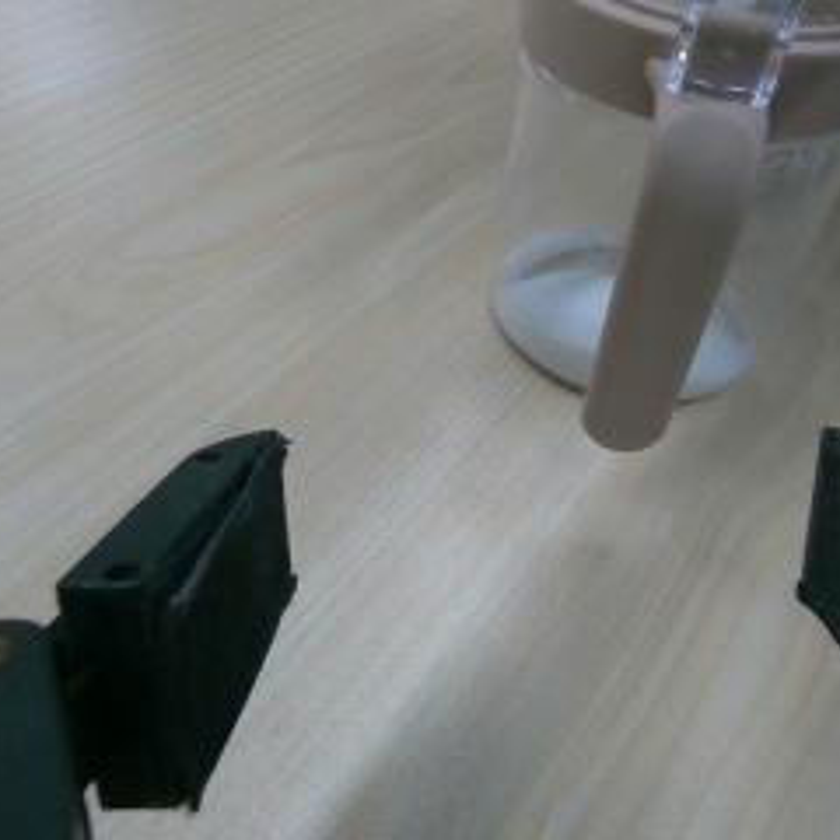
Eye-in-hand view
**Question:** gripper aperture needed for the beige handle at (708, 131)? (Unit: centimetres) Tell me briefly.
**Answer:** For the beige handle at (708, 131), the width is 1.7cm.

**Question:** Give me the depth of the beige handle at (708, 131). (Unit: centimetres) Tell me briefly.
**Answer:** From where the picture was taken, the beige handle at (708, 131) is about 11.7cm away.

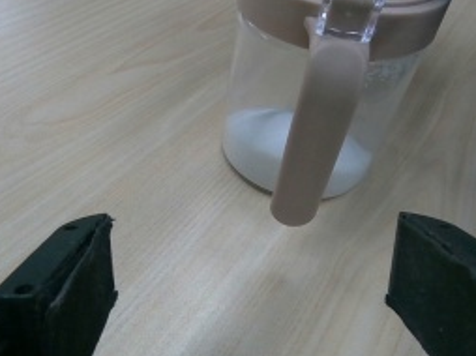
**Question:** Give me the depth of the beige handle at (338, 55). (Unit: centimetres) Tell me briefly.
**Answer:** From where the picture was taken, the beige handle at (338, 55) is about 11.8cm away.

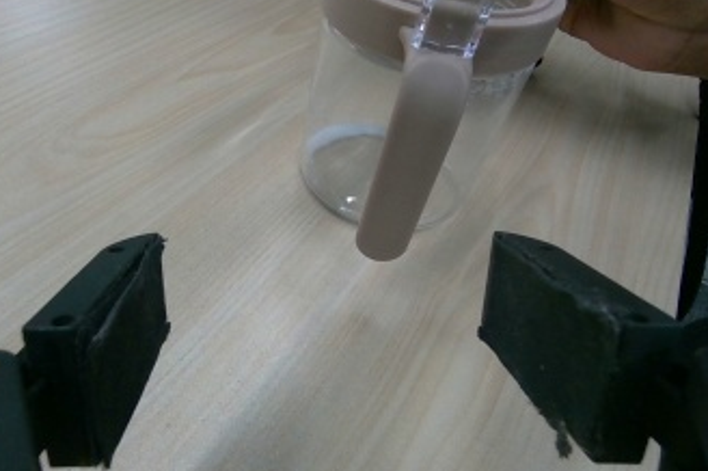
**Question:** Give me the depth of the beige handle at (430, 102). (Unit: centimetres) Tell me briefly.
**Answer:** From where the picture was taken, the beige handle at (430, 102) is about 12.3cm away.

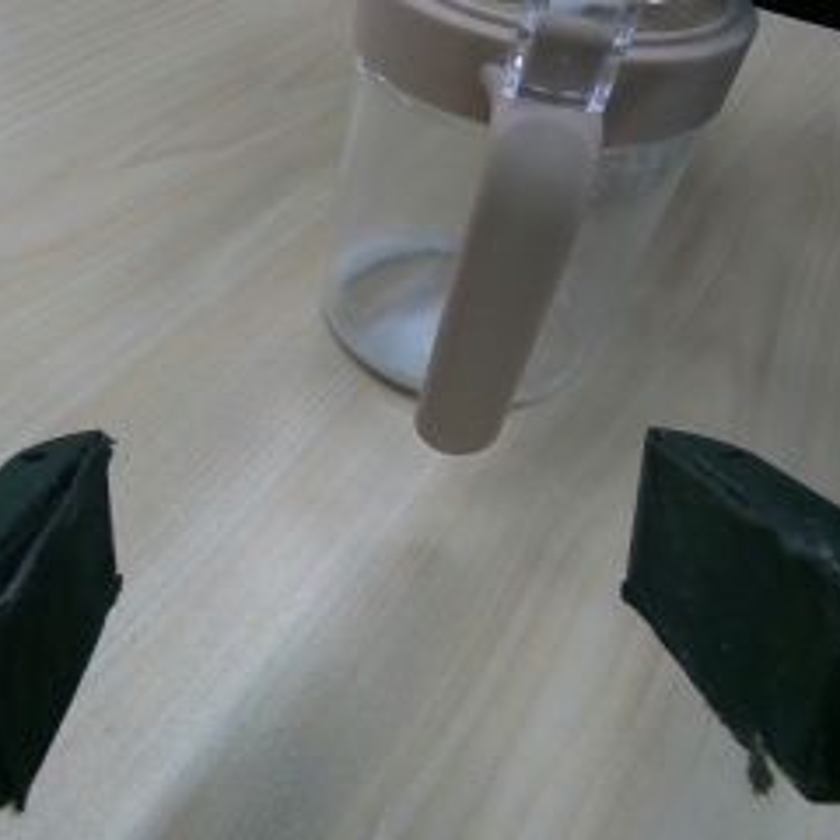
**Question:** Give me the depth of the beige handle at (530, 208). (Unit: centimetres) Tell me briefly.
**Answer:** From where the picture was taken, the beige handle at (530, 208) is about 12.1cm away.

